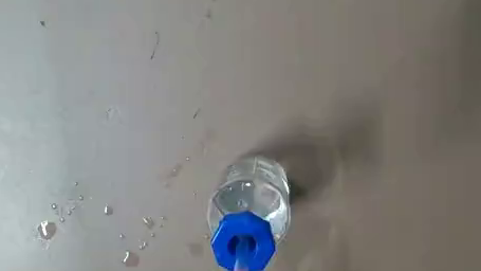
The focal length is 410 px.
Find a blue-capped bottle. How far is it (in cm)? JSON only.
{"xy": [247, 214], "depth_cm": 23.2}
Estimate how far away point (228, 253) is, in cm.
23.0
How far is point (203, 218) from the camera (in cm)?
34.1
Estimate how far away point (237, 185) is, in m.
0.268
